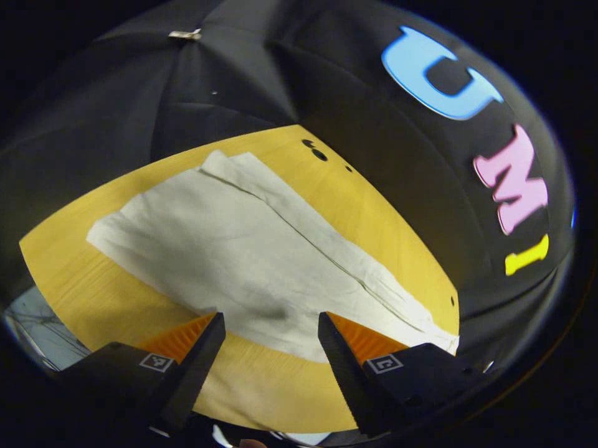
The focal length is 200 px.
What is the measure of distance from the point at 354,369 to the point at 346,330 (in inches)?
1.57

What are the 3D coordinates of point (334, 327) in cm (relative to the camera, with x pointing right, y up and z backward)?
(2.5, -7.6, -11.2)

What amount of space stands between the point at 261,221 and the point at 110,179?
0.536 m

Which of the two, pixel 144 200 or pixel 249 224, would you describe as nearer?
pixel 144 200

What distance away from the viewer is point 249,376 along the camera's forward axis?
0.389 feet

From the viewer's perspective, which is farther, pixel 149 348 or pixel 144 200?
pixel 144 200

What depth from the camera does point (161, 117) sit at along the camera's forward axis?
38.6 cm

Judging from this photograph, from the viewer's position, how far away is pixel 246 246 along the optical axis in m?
0.201

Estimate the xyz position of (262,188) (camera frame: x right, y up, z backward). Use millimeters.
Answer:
(-50, 56, -268)

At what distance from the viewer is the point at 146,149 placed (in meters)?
0.419

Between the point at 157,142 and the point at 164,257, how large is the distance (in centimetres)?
52.0

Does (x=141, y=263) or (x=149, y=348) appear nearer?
(x=149, y=348)

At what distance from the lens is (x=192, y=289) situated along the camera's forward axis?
0.143m

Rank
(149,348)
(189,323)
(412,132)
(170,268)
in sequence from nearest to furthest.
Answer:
(149,348) < (189,323) < (170,268) < (412,132)

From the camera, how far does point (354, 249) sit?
0.309 meters

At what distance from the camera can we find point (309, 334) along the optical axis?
6.93 inches

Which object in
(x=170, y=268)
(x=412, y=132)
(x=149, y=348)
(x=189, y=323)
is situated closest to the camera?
(x=149, y=348)

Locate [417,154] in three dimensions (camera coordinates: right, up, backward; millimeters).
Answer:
(293, 188, -395)

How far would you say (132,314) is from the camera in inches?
3.83

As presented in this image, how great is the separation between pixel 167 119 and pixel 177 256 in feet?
1.730

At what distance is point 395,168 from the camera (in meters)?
0.456

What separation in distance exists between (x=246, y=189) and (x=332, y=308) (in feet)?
0.658

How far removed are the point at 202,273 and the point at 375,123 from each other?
1.628 ft
